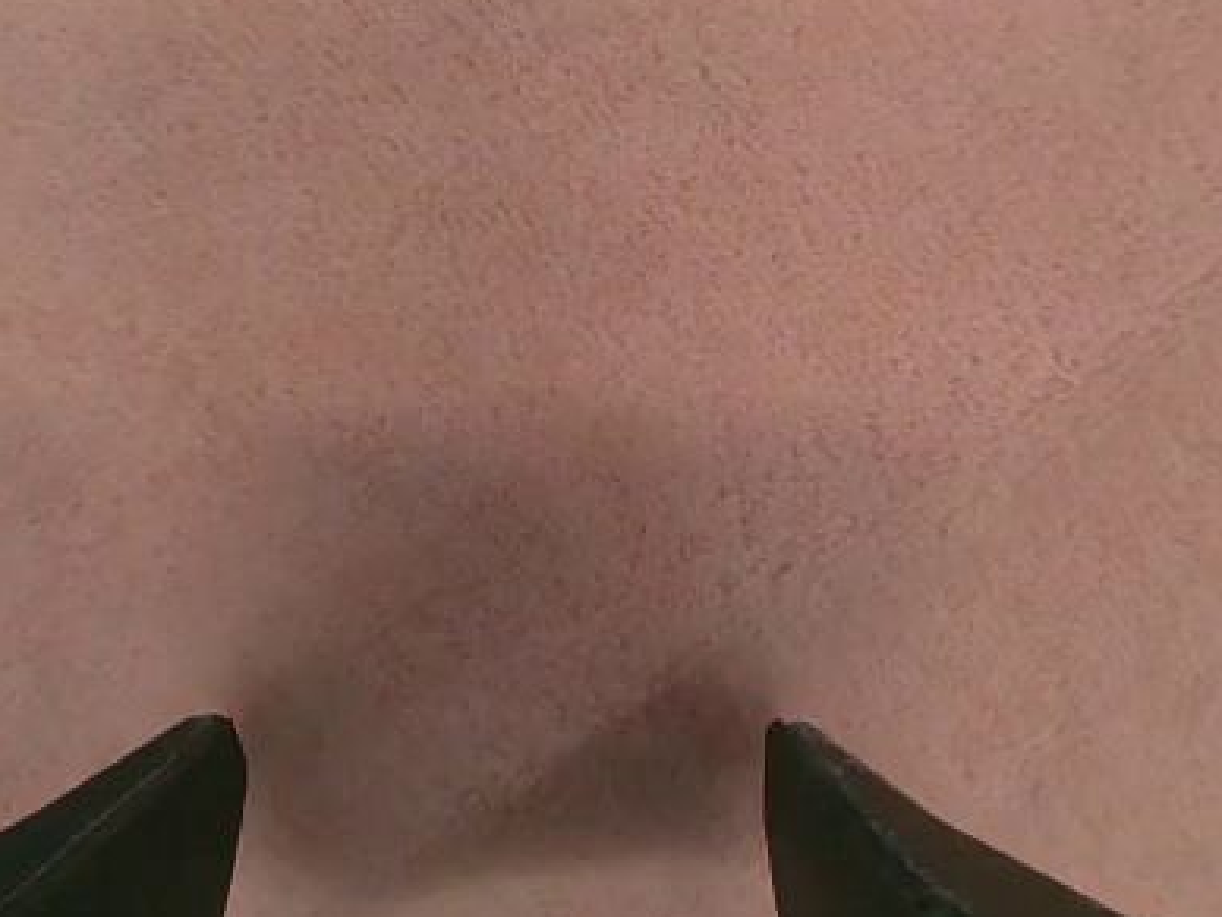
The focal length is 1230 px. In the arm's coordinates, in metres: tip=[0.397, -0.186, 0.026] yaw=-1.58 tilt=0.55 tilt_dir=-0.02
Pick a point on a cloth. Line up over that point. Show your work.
Cloth: pixel (577, 250)
Going straight down, the gripper lands at: (499, 710)
Gap right in the picture ≈ 0.009 m
Gap up in the picture ≈ 0.058 m
Picture right, in the arm's axes = (cos(yaw), sin(yaw)) = (cos(-1.58), sin(-1.58)) = (-0.009, -1.000)
Picture up, in the arm's axes = (-sin(yaw), cos(yaw)) = (1.000, -0.009)
Move = gap right · picture right + gap up · picture up = 0.009 · (-0.009, -1.000) + 0.058 · (1.000, -0.009) = (0.058, -0.010) m
New position = tip + move = (0.397, -0.186) + (0.058, -0.010) = (0.455, -0.196) m
Distance to move = √(0.058² + (-0.010)²) = 0.059 m
Lined up before the move (within 0.02 m)? 0.059 ≥ 0.02, so no
